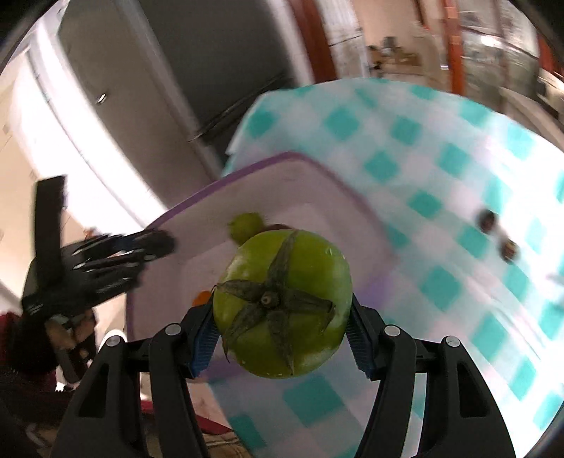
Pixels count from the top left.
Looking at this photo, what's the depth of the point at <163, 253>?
Looking through the camera, the point at <163, 253> is about 0.190 meters away.
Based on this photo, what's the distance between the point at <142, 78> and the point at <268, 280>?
A straight line from the point at <142, 78> to the point at <268, 280> would be 0.677 meters long.
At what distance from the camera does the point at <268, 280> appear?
As far as I can tell, the point at <268, 280> is 0.076 meters from the camera.
